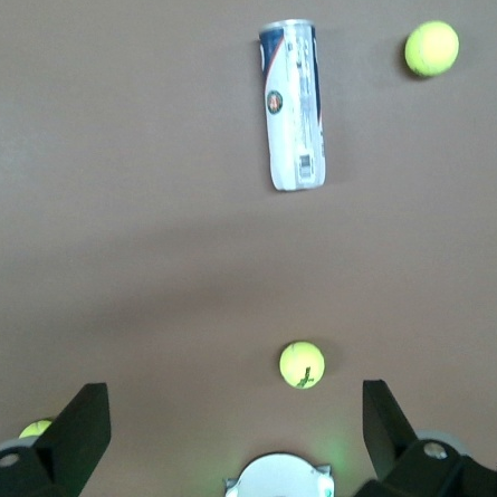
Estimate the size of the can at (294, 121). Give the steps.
Physical size ≈ 20.8 cm
Opposite edges: (286, 21), (300, 189)
Size in the image = √((300 − 286)² + (189 − 21)²) = 169 px
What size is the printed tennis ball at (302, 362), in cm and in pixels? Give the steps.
Physical size ≈ 6.7 cm
Opposite edges: (302, 342), (302, 388)
Size in the image = 388 − 342 = 46 px
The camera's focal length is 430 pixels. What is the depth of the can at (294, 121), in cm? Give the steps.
Depth = focal length × physical size ÷ size in the image = 430 × 20.8 ÷ 169 = 52.9 cm
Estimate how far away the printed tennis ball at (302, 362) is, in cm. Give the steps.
Depth = focal length × physical size ÷ size in the image = 430 × 6.7 ÷ 46 = 62.6 cm
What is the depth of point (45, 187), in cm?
64.3
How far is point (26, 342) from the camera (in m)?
0.695
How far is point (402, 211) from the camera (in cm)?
65.0
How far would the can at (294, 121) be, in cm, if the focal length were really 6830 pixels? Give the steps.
Depth = focal length × physical size ÷ size in the image = 6830 × 20.8 ÷ 169 = 840.6 cm
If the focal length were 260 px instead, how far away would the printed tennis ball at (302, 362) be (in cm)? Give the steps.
Depth = focal length × physical size ÷ size in the image = 260 × 6.7 ÷ 46 = 37.9 cm
